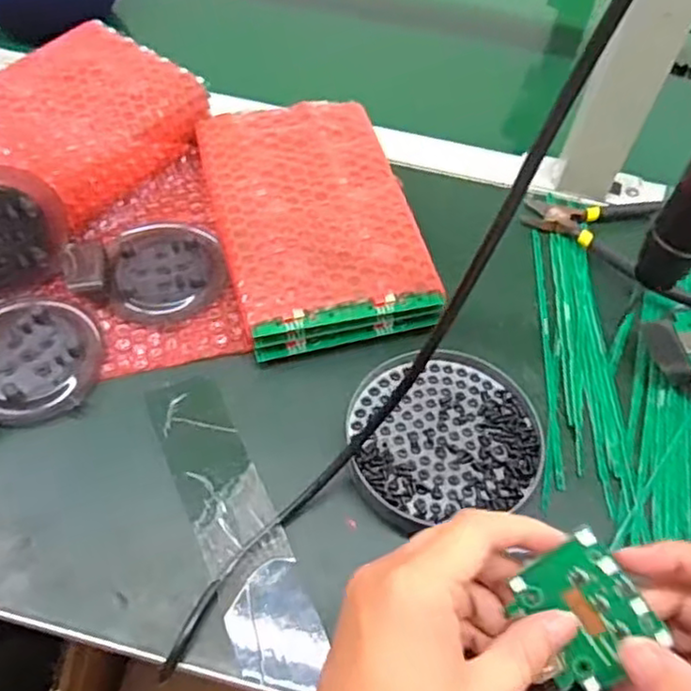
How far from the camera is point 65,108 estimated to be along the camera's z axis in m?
0.476

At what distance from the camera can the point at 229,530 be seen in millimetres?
366

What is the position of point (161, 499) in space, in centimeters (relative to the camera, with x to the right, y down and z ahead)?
(-10.4, 8.7, 37.8)

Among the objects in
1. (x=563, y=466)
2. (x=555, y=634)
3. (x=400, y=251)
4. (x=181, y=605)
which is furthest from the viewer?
(x=400, y=251)

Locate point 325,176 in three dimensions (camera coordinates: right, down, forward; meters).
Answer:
(-0.015, -0.122, 0.484)

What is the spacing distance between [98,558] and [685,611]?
0.963 ft

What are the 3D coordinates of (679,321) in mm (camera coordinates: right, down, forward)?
(229, -16, 460)

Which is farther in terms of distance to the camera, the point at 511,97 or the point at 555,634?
the point at 511,97

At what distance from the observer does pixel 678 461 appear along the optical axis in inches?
16.22

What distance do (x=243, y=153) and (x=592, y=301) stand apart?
0.274m

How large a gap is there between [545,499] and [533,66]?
77.1 centimetres

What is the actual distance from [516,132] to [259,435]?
82.0cm

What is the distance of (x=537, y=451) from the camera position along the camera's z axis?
1.289ft

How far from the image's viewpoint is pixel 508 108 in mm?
1033

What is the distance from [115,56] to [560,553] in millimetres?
469

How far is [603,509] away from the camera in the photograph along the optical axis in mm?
394

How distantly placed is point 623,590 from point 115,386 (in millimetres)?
301

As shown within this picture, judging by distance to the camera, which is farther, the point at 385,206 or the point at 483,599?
the point at 385,206

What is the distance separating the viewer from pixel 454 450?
0.396 metres

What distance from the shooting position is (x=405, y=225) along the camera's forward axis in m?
0.464

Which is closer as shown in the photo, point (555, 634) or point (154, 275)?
point (555, 634)

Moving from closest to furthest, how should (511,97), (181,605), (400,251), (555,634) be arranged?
(555,634)
(181,605)
(400,251)
(511,97)

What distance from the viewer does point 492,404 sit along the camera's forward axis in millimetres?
416
